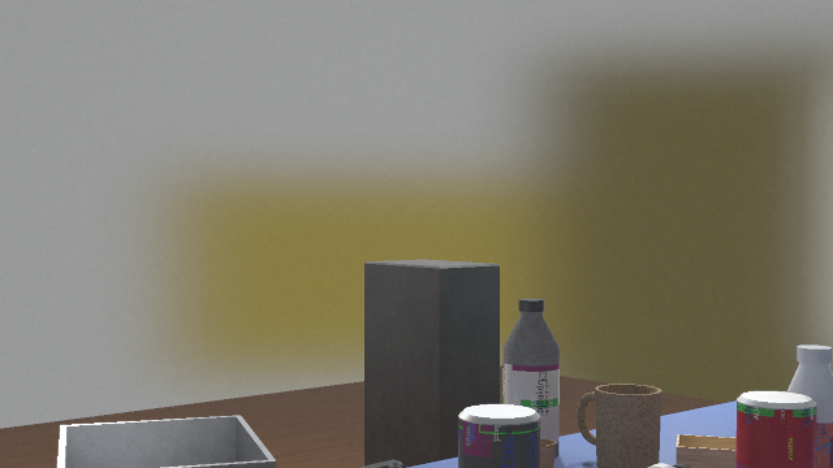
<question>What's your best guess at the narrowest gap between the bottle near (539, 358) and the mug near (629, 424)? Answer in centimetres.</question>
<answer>2 cm.</answer>
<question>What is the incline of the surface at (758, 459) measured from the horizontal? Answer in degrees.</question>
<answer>90°.</answer>
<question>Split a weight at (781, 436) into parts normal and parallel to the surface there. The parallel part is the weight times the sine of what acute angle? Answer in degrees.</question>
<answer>90°.</answer>
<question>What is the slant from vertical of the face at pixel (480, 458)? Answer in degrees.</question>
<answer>0°.</answer>
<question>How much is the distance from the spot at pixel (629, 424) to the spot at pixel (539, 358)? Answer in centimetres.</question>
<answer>13 cm.</answer>
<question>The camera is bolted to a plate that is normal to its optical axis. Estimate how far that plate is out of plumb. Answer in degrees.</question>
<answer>1°.</answer>
